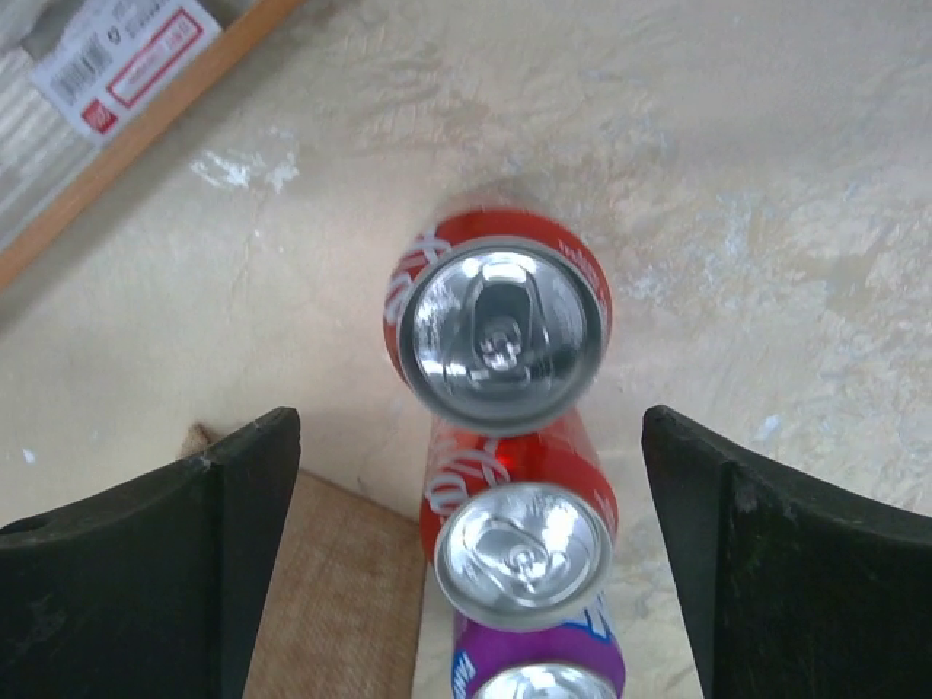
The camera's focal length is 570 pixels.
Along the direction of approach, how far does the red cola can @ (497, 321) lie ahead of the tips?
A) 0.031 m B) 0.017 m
B
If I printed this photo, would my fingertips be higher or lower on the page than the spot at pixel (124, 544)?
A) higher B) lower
A
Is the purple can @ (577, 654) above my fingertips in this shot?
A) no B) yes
A
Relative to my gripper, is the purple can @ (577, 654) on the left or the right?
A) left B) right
B
